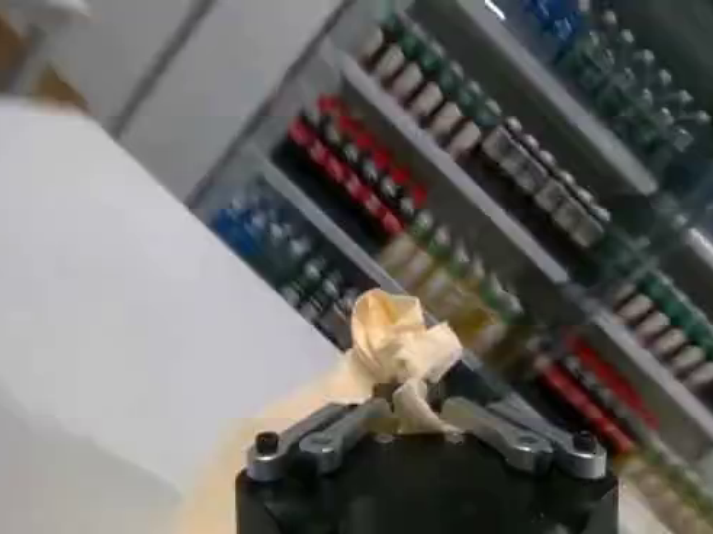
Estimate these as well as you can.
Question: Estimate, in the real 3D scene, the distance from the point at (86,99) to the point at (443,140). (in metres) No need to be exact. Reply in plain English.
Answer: Straight-line distance, the point at (86,99) to the point at (443,140): 1.51 m.

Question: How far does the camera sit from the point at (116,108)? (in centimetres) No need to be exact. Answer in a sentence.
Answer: The point at (116,108) lies at roughly 197 cm from the camera.

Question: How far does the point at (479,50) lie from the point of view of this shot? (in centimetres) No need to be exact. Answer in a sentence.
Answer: The camera sees the point at (479,50) at a depth of 145 cm.

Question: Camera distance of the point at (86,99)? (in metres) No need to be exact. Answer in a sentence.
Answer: Relative to the camera, the point at (86,99) sits at a depth of 1.98 m.

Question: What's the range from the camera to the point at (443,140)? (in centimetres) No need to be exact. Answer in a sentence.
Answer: The depth of the point at (443,140) is 133 cm.

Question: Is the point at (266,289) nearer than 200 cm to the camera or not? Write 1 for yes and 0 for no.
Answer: 1

